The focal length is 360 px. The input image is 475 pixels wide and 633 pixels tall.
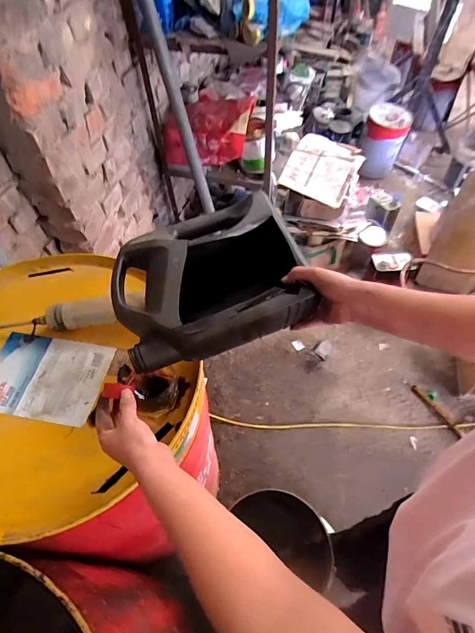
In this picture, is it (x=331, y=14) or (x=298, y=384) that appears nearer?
(x=298, y=384)

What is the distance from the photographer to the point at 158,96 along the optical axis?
1403 millimetres

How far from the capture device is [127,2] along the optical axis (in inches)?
45.27

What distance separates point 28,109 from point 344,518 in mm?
1468

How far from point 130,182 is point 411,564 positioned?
1.20 metres

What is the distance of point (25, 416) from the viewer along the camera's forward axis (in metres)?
0.60

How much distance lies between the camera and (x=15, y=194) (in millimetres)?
935

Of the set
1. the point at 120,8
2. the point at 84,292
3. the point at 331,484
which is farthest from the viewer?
the point at 331,484

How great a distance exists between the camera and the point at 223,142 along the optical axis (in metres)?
1.37

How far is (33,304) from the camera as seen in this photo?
725mm

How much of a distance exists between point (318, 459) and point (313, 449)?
41 mm

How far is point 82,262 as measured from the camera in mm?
801

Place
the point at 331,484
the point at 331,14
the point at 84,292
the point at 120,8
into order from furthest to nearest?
the point at 331,14 > the point at 331,484 > the point at 120,8 > the point at 84,292

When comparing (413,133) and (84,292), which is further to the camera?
(413,133)

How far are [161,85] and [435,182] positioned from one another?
1785 mm

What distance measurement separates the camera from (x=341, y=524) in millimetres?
1211

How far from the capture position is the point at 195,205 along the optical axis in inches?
78.83

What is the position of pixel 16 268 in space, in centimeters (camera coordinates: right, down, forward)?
(-47.2, -10.0, 78.5)

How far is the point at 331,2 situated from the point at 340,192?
1.38 metres

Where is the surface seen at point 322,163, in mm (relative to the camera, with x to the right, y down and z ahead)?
(353, -624, 1571)

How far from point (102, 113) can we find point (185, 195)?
2.922ft

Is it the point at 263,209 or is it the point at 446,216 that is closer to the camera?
the point at 263,209

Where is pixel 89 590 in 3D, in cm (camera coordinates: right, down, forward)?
(-24.2, 44.6, 55.4)
